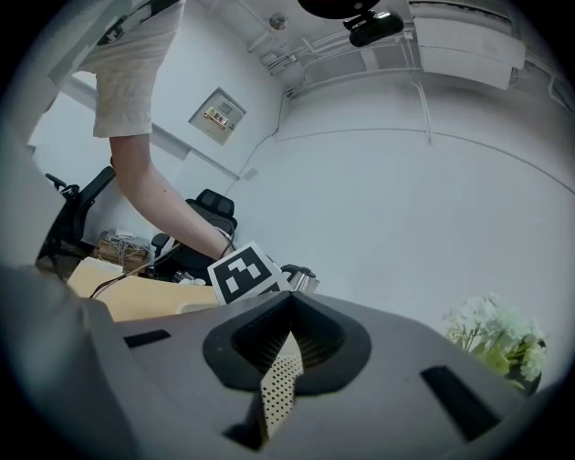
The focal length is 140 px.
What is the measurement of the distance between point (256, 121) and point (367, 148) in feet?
4.413

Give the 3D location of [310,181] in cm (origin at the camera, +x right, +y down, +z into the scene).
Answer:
(17.9, -37.6, 101.6)

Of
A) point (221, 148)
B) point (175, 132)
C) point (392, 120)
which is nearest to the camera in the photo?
point (392, 120)

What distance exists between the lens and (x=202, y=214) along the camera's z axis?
3.352 ft

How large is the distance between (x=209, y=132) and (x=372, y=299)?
1896 millimetres

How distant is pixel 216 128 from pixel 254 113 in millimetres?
514

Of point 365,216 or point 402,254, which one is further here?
point 365,216

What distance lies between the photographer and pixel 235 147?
1.361 m

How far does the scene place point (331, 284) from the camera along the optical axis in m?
0.718

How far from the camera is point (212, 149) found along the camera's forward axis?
3.973 feet

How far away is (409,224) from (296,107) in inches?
75.61

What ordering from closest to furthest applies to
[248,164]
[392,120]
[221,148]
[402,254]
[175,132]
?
[402,254], [392,120], [175,132], [221,148], [248,164]

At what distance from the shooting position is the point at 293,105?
1525 millimetres

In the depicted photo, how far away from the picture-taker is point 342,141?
93.3 centimetres

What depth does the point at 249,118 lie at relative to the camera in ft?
4.367

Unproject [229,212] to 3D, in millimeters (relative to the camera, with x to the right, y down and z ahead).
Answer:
(-510, -156, 1155)

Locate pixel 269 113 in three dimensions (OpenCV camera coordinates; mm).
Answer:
(-233, -1507, 1459)

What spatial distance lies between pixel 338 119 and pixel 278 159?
0.700 metres

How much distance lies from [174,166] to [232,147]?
64.3 centimetres

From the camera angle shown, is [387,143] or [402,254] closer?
[402,254]

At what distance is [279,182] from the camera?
1.215 m

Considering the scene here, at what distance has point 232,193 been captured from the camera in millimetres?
1590

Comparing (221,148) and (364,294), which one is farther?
(221,148)
